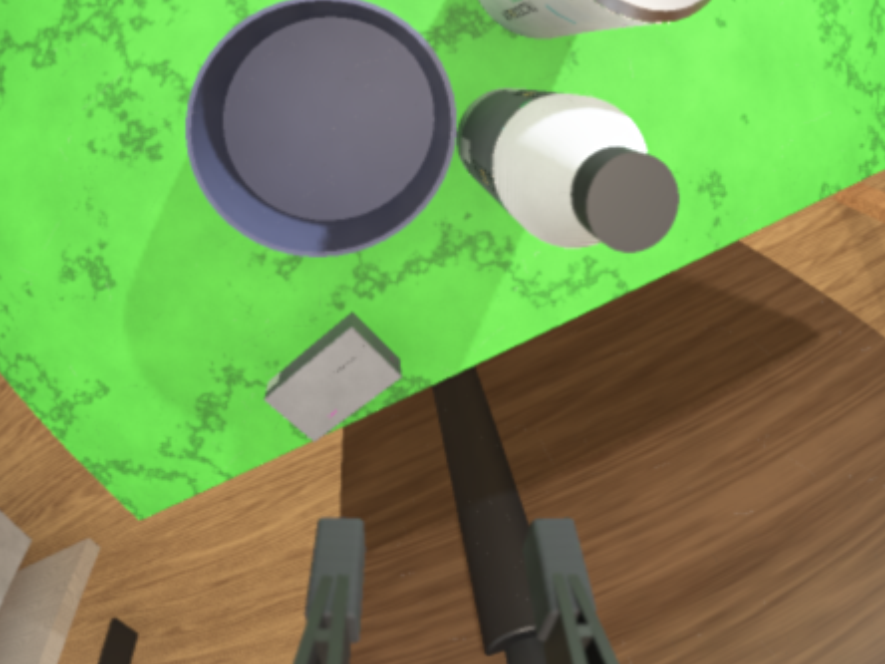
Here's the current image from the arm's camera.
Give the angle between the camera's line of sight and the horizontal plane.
62 deg

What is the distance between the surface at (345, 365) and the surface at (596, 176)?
19cm

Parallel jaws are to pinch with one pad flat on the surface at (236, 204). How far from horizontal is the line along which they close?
1 deg

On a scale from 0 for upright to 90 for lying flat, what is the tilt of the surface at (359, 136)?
90 deg

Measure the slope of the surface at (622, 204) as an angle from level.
0 deg

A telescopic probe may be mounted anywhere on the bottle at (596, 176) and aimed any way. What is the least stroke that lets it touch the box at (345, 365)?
10cm

